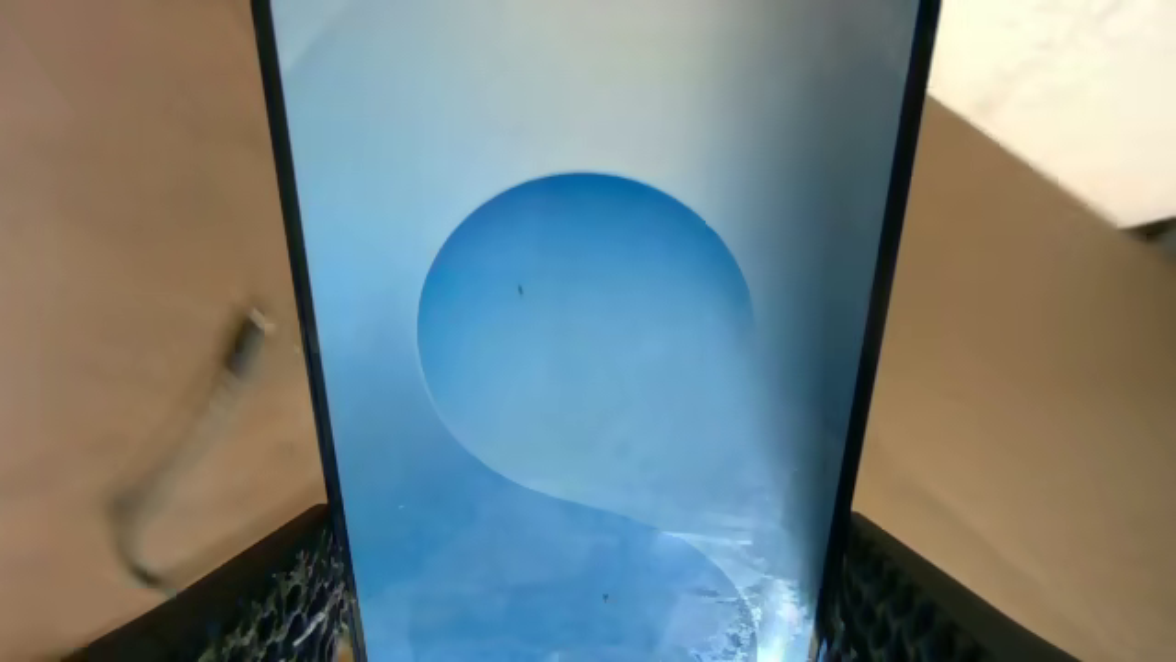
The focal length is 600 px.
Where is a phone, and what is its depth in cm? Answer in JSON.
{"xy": [594, 177], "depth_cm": 7.1}
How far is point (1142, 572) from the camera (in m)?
0.742
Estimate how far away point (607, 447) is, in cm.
8.1
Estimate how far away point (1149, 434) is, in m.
0.737
